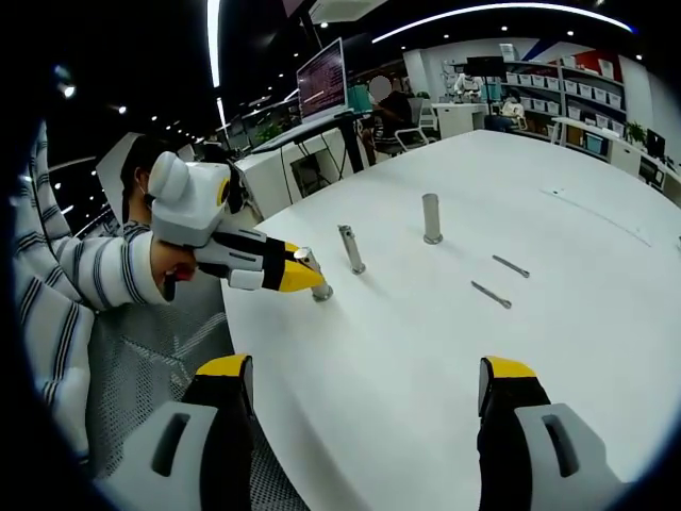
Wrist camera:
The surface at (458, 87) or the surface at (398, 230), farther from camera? The surface at (458, 87)
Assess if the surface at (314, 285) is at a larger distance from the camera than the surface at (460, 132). No
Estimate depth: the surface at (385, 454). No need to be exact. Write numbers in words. Five inches
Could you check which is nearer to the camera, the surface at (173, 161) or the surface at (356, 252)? The surface at (173, 161)
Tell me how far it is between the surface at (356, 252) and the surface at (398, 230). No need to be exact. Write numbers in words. Four inches
